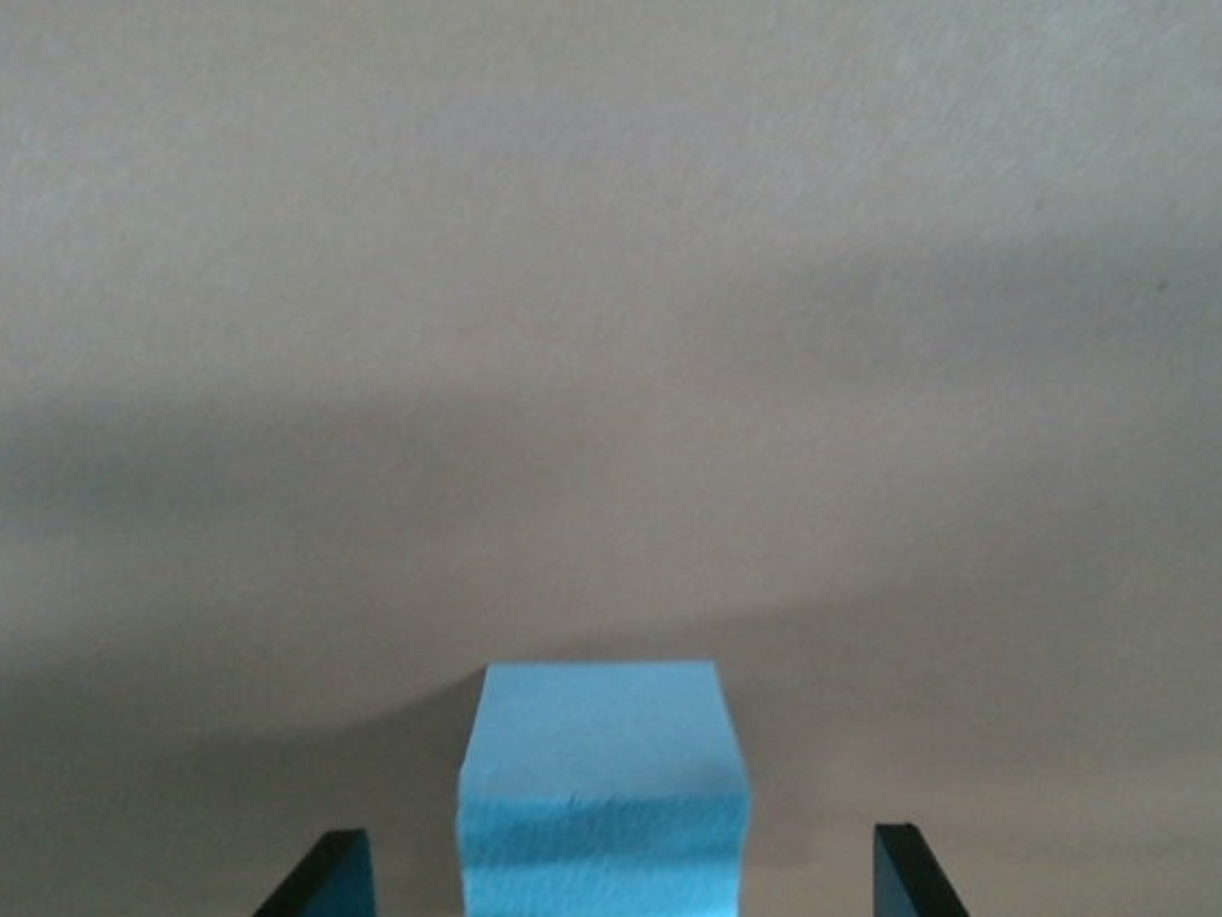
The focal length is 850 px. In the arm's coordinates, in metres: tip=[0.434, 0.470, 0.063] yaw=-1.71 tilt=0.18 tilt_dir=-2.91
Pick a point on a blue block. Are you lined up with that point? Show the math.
Blue block: at (603, 869)
Spot straight below the gripper: (624, 831)
Error right in the image ~ -0.005 m
Error up in the image ~ -0.009 m
Image right, in the arm's axes = (cos(yaw), sin(yaw)) = (cos(-1.71), sin(-1.71)) = (-0.139, -0.990)
Image up, in the arm's axes = (-sin(yaw), cos(yaw)) = (0.990, -0.139)
Move = error right * image right + error up * image up = -0.005 * (-0.139, -0.990) + (-0.009) * (0.990, -0.139) = (-0.008, 0.006) m
Target = tip + move = (0.434, 0.470) + (-0.008, 0.006) = (0.426, 0.476) m
Distance to move = sqrt((-0.008)**2 + 0.006**2) = 0.010 m
Lined up (within 0.02 m)? 0.010 < 0.02, so yes
